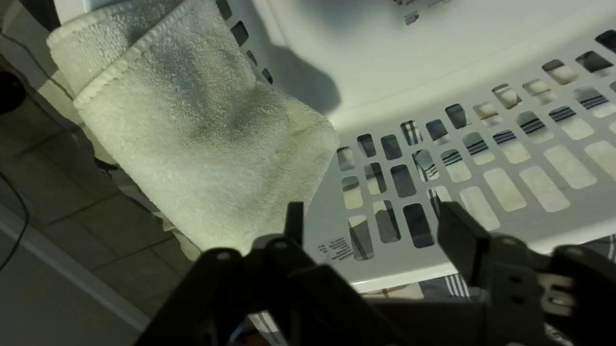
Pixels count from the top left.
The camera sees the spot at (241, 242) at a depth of 298 mm.
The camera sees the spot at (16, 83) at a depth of 1206 mm.
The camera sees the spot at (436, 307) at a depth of 94 mm.
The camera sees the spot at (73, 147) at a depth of 1391 mm.
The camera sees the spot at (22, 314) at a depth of 1439 mm.
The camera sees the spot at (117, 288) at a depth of 1946 mm.
